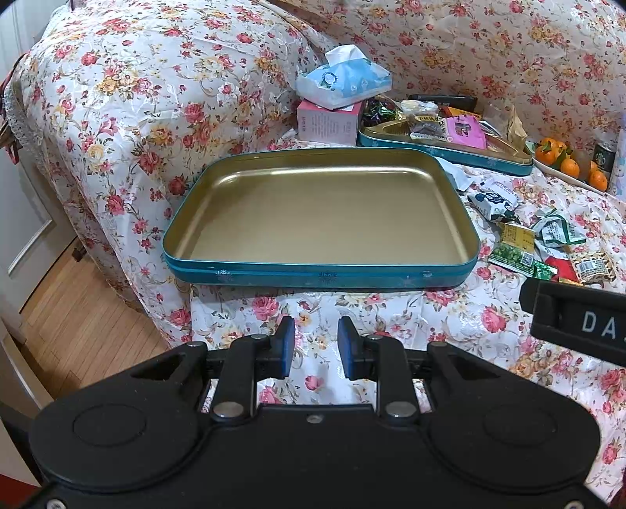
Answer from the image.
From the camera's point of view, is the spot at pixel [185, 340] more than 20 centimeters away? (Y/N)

Y

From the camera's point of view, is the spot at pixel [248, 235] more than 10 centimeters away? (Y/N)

Y

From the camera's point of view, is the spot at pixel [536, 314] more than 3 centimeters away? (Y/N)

Y

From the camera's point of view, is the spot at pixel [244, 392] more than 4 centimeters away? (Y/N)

Y

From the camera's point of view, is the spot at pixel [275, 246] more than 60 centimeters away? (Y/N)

N

